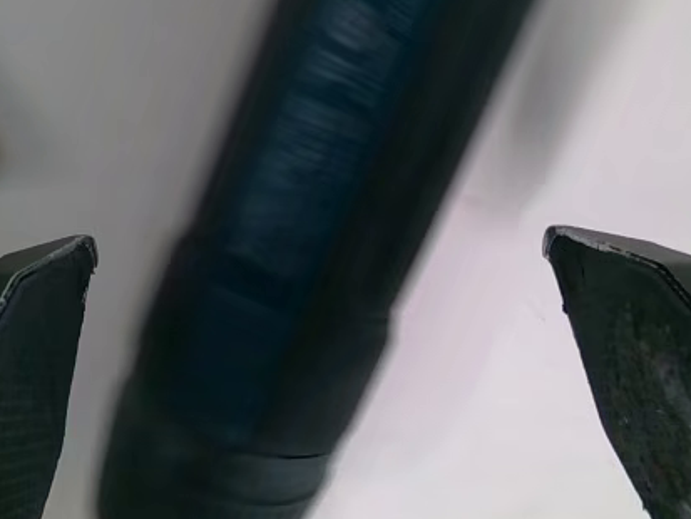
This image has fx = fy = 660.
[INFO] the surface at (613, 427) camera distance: 9.1 cm
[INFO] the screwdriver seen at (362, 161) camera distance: 8.1 cm
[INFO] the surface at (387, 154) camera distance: 8.4 cm
